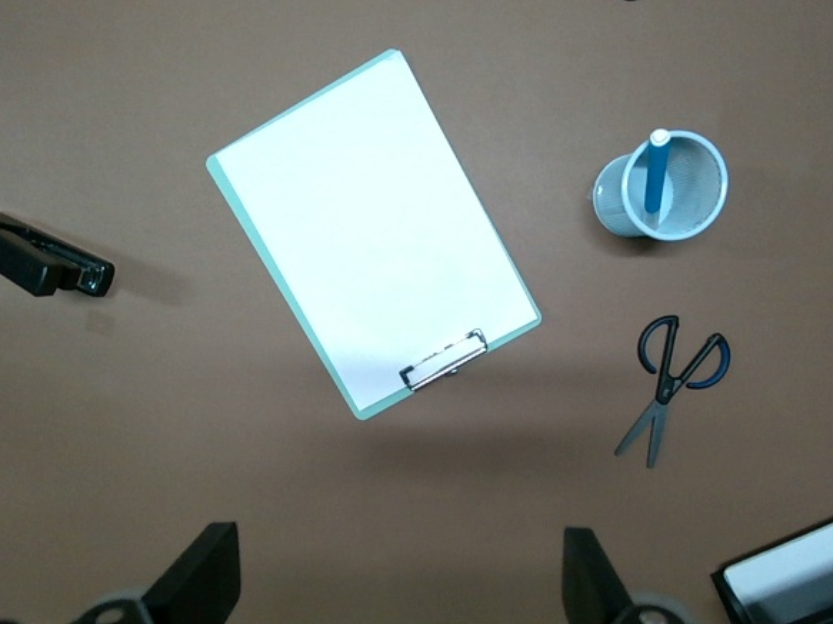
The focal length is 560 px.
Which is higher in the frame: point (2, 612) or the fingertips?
The fingertips.
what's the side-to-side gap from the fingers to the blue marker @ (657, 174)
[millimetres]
Right: 198 millimetres.
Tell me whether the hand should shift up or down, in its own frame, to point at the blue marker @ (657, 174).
Up.
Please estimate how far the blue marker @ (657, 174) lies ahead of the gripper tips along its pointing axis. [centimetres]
32.5 centimetres.
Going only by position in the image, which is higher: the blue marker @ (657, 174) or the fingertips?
The blue marker @ (657, 174).
